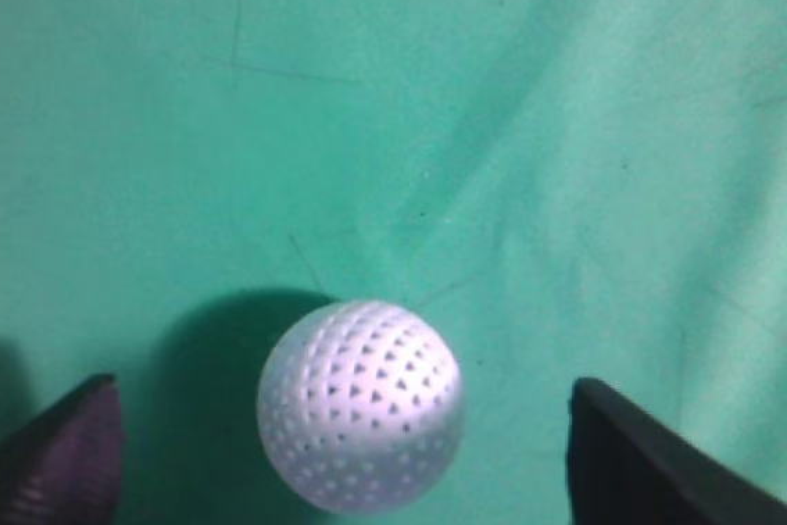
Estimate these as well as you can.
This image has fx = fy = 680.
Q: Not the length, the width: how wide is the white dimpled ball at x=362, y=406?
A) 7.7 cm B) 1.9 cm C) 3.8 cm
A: C)
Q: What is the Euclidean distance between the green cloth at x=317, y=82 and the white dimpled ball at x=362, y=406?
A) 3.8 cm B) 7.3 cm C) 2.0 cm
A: B)
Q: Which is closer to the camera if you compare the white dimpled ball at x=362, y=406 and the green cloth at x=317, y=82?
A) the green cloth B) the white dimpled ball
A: B)
